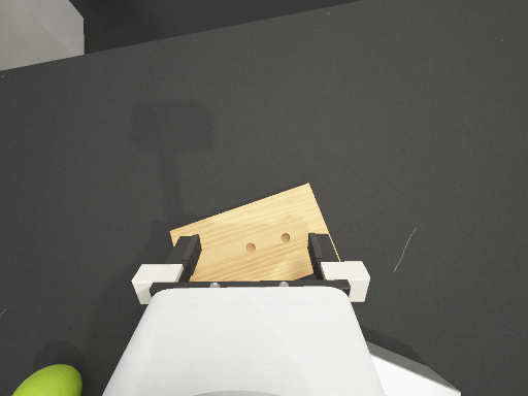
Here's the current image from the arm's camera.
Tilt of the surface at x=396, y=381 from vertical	90°
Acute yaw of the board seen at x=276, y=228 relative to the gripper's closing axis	18°
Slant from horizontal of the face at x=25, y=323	0°
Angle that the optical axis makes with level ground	77°
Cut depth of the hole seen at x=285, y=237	6 mm
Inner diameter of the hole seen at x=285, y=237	8 mm
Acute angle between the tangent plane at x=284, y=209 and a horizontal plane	0°
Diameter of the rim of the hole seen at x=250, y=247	8 mm
